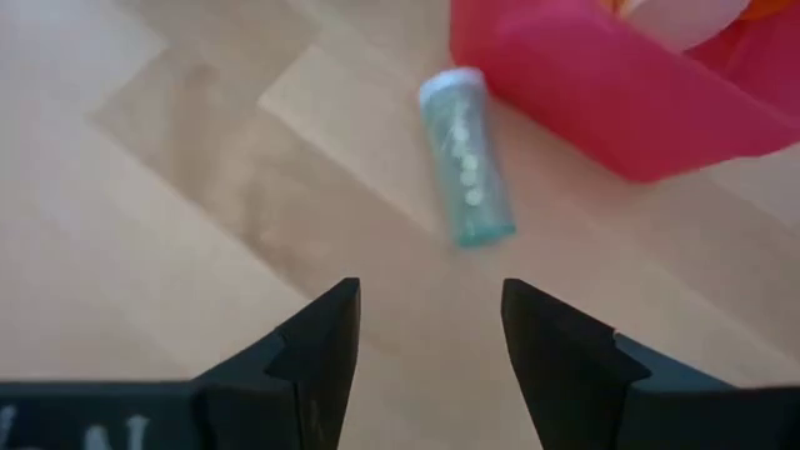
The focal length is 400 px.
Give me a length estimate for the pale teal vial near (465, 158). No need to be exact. 68 mm
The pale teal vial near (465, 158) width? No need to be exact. 23 mm
